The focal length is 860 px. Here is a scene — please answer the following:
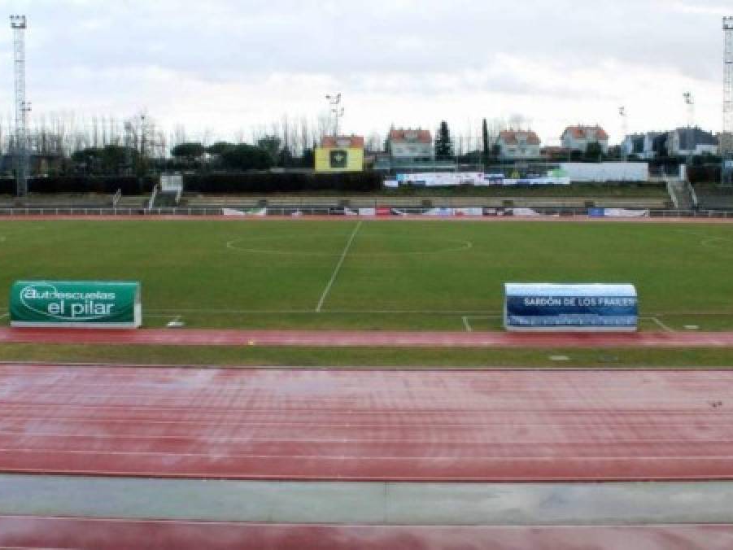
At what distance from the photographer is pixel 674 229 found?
189ft

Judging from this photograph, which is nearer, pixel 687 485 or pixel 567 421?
pixel 687 485

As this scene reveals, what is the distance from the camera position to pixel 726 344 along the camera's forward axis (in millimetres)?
21155

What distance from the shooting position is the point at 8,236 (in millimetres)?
50805

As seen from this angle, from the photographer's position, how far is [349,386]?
1711 cm

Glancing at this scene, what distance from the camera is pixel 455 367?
61.1ft

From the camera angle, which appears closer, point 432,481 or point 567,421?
point 432,481

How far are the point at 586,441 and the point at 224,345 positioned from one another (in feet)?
32.8

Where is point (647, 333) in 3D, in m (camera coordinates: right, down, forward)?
(7.39, 1.55, 22.63)

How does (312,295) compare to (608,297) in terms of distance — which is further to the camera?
(312,295)

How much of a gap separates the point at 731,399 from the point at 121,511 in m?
11.3

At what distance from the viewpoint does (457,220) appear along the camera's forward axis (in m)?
67.5

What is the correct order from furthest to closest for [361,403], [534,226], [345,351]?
[534,226] → [345,351] → [361,403]

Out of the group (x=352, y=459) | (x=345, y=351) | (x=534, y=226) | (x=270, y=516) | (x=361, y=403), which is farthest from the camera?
(x=534, y=226)

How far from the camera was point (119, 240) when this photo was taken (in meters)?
47.6

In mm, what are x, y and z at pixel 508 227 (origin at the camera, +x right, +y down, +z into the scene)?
(9814, -3280, 59252)

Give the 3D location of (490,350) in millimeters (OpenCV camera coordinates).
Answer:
(2963, 1792, 20463)

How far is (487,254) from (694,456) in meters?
27.9

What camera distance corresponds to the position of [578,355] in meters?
20.0

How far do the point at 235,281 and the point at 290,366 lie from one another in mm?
13552

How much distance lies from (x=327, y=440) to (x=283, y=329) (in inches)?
375

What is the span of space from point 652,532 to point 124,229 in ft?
166

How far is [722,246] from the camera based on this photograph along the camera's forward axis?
4531 cm
